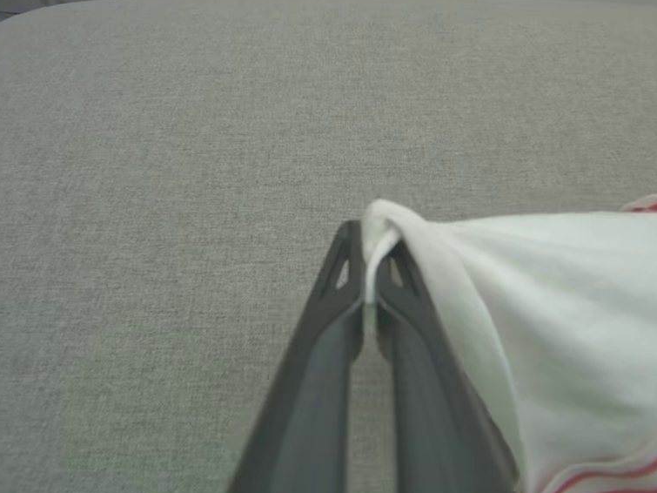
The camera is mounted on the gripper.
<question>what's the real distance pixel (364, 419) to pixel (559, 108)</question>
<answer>21.2 cm</answer>
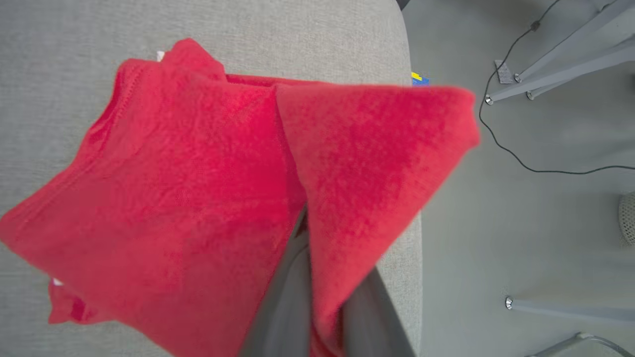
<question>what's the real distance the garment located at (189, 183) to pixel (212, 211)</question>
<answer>2.4 cm</answer>
